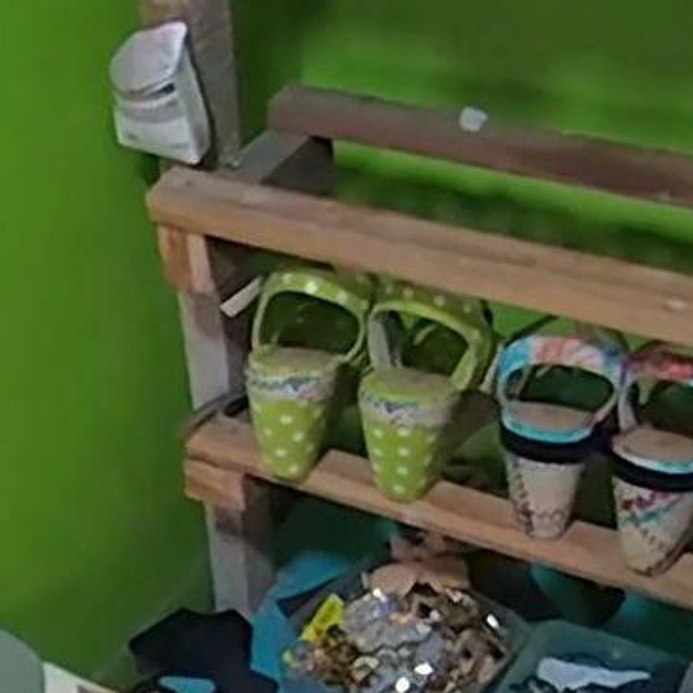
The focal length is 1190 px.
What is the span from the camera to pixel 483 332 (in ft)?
2.556

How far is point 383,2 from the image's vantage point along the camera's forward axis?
1.050m

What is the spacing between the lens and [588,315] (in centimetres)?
68.2

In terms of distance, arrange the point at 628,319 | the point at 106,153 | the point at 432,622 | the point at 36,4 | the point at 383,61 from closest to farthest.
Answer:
1. the point at 628,319
2. the point at 36,4
3. the point at 106,153
4. the point at 432,622
5. the point at 383,61

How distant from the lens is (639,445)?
2.338ft

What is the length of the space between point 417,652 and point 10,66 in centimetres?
52.1

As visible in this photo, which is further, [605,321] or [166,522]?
[166,522]

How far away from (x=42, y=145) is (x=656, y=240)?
20.10 inches

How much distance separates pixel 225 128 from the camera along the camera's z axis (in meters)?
0.861

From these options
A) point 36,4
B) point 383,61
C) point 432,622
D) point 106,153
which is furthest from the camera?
point 383,61

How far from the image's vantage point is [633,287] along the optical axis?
67.6 cm

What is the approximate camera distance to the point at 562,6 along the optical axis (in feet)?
3.416

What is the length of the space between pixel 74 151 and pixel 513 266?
1.037 ft

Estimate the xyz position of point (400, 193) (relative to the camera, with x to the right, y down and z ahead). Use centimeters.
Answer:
(4.8, -13.5, 107.6)

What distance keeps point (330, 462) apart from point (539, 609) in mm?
343

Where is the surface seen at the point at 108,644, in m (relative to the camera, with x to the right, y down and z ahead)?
(-0.203, 0.254, 1.006)

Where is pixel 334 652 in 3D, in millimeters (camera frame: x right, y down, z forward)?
(-10, 244, 937)

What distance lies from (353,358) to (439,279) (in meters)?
0.152

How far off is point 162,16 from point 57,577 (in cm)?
44.1

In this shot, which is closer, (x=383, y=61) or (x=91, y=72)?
(x=91, y=72)

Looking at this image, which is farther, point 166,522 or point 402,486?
point 166,522

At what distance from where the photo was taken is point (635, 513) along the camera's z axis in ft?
2.366

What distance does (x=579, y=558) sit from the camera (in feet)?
2.536
